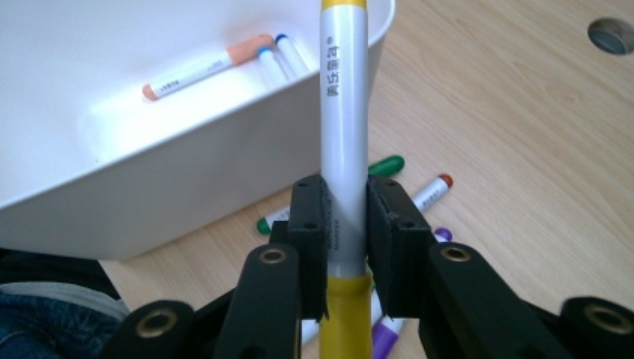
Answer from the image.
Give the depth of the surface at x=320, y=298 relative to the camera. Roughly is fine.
About 7 cm

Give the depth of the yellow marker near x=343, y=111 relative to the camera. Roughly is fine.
About 9 cm

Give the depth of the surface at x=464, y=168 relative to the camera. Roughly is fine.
About 29 cm

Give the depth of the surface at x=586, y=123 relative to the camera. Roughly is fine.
About 30 cm

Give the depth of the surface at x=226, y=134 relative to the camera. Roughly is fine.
About 15 cm

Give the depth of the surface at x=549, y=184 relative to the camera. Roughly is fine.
About 28 cm

